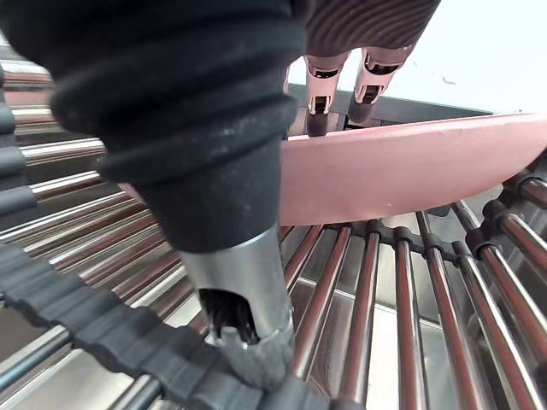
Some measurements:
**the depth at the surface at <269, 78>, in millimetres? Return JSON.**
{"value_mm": 47}

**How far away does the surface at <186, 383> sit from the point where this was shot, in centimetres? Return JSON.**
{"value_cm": 6.4}

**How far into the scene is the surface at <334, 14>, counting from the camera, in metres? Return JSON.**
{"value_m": 0.069}

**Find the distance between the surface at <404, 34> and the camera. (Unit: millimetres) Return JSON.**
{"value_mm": 79}

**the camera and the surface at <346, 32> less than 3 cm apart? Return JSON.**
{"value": false}

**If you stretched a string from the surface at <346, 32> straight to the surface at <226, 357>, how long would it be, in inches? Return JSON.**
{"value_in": 3.8}

